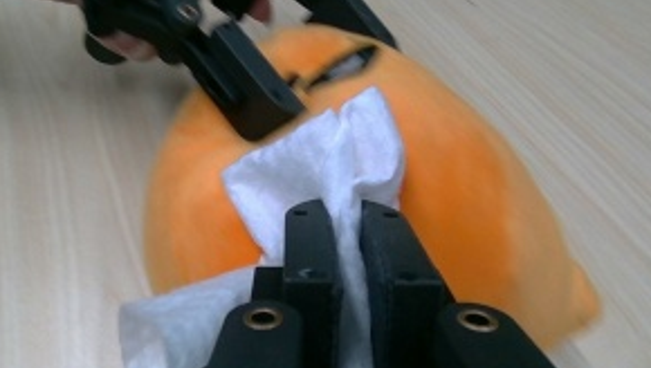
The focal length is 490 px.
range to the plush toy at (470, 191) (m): 0.108
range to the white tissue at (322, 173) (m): 0.103
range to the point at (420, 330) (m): 0.074
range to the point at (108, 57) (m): 0.240
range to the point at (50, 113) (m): 0.255
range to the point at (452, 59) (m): 0.309
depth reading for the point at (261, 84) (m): 0.136
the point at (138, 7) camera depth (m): 0.142
